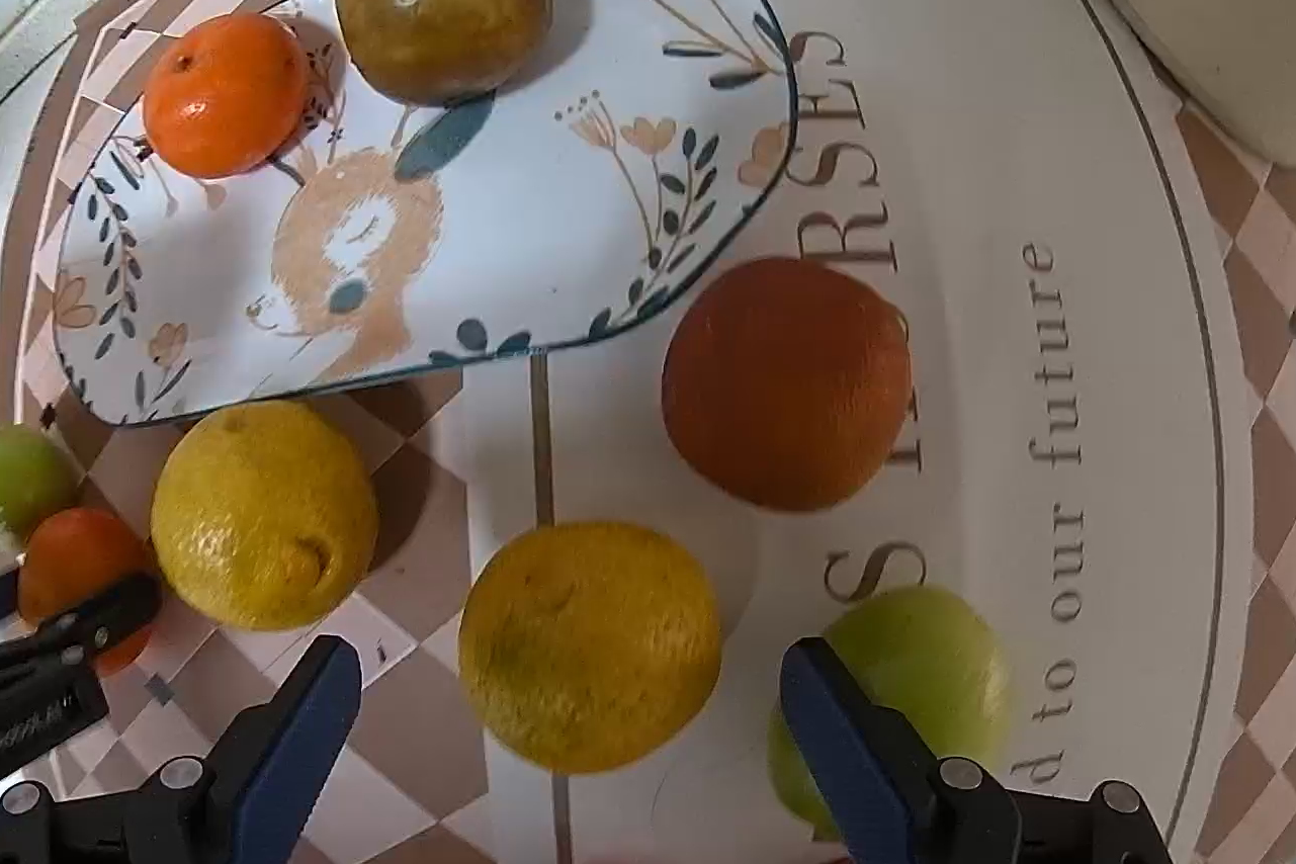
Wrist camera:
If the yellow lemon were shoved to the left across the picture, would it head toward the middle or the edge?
the edge
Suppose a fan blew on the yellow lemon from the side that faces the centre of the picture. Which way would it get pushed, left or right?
left
